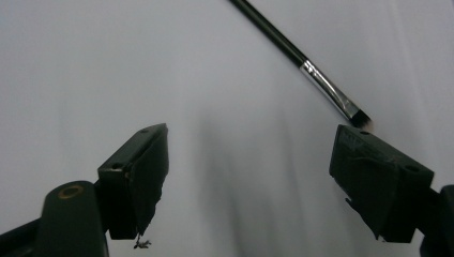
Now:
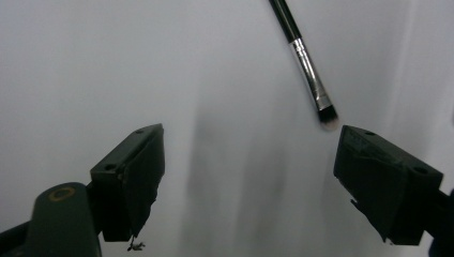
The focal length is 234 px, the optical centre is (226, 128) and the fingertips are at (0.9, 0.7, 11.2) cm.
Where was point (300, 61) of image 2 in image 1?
[314, 79]
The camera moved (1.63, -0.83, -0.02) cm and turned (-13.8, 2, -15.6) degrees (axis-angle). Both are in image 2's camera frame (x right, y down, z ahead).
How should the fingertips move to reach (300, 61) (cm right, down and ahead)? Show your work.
Same point in image 1: (314, 79)
Lens distortion: small
With the camera's turn undone = (314, 79) rotated by (13.8, -2, 15.6) degrees = (329, 45)
Shift in x = 329 − 300 = 29 px
Pixels from centre = 329 − 226 = 103 px
Depth = (focal length × move right − pixels from centre × move ahead) ÷ shift = (234 × 1.63 − 103 × (-0.02)) ÷ 29 = (381.42 − (-2.06)) ÷ 29 = 383.48 ÷ 29 = 13.2 cm
Right of the camera = (x − centre x) × depth ÷ focal length = (300 − 226) × 13.2 ÷ 234 = 4.2 cm
Down from the camera = (y − centre y) × depth ÷ focal length = (61 − 128) × 13.2 ÷ 234 = -3.8 cm
From the fingertips = (right, down, depth) − fingertips = (4.2, -3.8, 13.2) − (0.9, 0.7, 11.2) = (3.3, -4.5, 2.0) cm
Would closing now pinch that exact spot? no
